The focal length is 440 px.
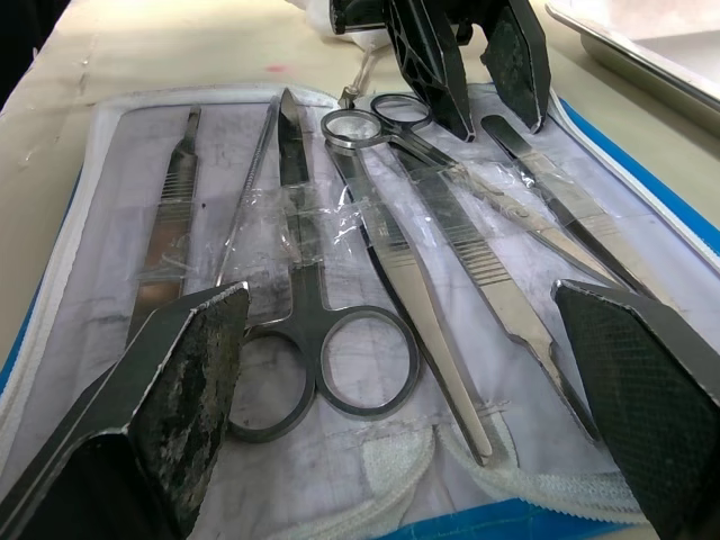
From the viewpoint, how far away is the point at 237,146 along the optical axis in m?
0.157

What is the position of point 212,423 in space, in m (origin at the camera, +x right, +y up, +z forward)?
(-0.026, -0.028, 0.076)

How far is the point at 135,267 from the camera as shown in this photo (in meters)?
0.117

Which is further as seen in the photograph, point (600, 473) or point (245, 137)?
point (245, 137)

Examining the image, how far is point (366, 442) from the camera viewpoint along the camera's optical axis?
0.087m

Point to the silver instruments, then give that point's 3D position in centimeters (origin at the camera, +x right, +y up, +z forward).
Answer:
(407,286), at (1.3, -0.6, 11.2)

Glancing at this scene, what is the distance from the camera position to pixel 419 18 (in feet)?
0.545

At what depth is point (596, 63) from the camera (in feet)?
0.761

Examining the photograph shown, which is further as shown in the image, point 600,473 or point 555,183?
point 555,183

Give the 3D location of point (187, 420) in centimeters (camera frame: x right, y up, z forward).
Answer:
(-2.6, -2.4, 6.6)

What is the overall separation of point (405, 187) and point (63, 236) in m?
0.101

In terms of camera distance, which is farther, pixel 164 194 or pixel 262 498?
pixel 164 194

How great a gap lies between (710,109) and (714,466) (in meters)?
0.167

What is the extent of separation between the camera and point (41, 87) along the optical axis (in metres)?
0.211

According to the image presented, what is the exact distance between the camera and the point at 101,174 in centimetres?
14.4

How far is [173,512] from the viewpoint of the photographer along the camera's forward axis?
6.2cm

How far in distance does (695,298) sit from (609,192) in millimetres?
45

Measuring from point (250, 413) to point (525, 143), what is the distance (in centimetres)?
13.5
